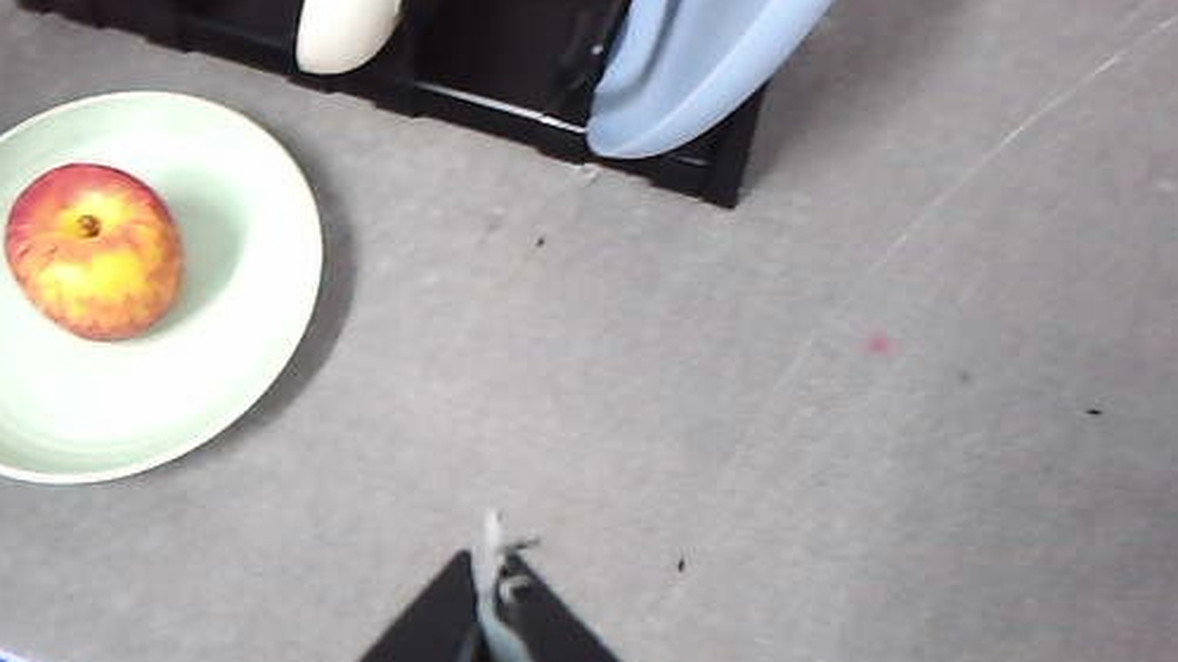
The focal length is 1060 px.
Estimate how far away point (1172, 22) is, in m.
0.523
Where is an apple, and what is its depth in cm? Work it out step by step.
Pixel: (88, 239)
Opposite edges: (30, 184), (162, 316)
Size in the image = √((162 - 30)² + (316 - 184)²) = 187 px
True size ≈ 7.6 cm
Depth = focal length · true size / size in the image = 1060 · 7.6 / 187 = 43.1 cm
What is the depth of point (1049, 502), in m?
0.438
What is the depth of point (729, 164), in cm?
48.3
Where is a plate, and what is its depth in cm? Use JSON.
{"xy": [31, 400], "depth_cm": 48.1}
